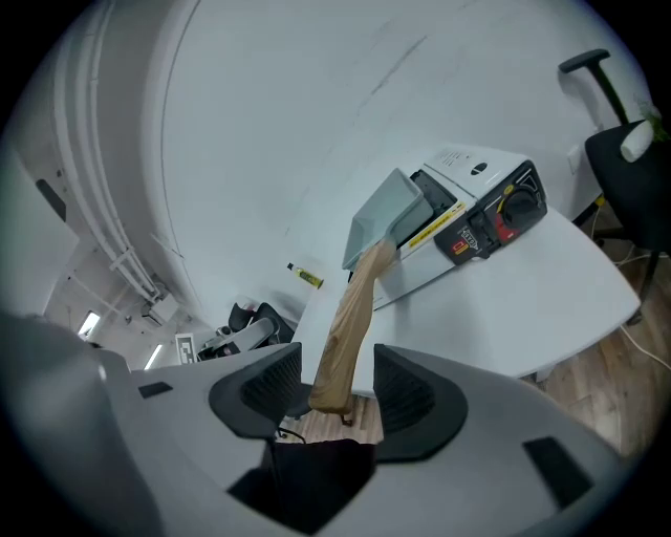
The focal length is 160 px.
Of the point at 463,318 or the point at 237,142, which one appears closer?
the point at 463,318

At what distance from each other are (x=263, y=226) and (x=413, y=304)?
79.1cm

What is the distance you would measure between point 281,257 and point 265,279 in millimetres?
284

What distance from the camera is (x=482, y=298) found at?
14.6 centimetres

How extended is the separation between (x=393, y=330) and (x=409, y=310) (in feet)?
0.136

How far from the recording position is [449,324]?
0.555 ft

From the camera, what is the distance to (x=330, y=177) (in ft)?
1.844

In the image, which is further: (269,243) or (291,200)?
(269,243)

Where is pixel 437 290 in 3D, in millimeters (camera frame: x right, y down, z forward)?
(147, 30, 212)

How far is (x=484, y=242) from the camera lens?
0.149 metres

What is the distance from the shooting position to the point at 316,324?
0.565 metres

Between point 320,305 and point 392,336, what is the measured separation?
1.414ft

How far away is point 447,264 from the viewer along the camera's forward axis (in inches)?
7.36

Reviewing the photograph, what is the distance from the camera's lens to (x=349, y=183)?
56.4 cm

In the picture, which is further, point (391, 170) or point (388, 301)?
point (391, 170)

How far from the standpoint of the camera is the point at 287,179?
1.940ft

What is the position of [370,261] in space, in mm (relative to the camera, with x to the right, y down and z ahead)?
(30, -7, 144)
